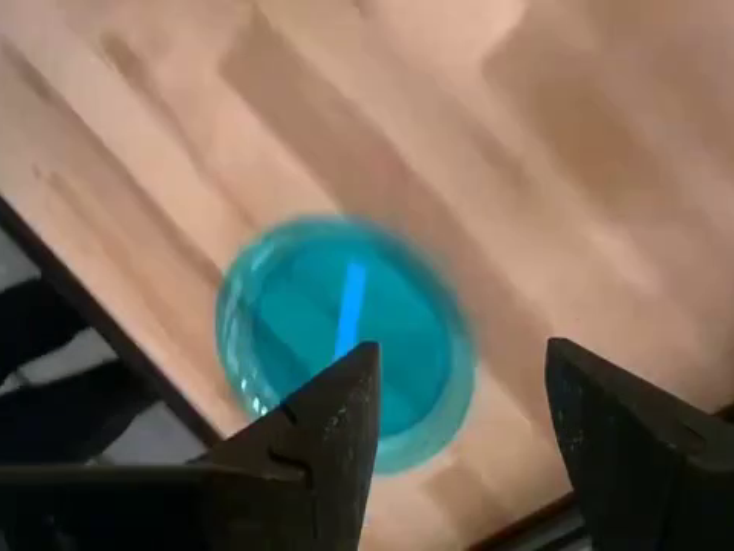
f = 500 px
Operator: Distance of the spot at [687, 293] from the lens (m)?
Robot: About 0.221m from the camera.
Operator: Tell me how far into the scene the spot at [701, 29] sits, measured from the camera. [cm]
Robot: About 19.3cm.
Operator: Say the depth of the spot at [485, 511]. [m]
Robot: That's 0.294m.
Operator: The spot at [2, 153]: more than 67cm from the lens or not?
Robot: no
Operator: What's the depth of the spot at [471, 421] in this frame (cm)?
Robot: Roughly 28.2cm.
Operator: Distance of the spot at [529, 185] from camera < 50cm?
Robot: yes
